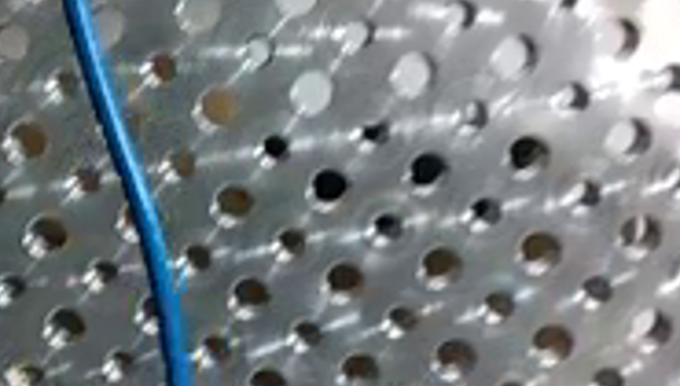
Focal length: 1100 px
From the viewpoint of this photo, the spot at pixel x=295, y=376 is 9.2 in away.
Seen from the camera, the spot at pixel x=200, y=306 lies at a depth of 9.0 in.
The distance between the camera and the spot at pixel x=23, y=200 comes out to 8.8 in.
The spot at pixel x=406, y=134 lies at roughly 9.0 in from the camera.
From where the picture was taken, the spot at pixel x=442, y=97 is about 9.0 in away.
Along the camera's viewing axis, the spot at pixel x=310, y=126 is 9.0 in out.
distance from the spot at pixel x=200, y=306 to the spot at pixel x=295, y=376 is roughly 1.0 in
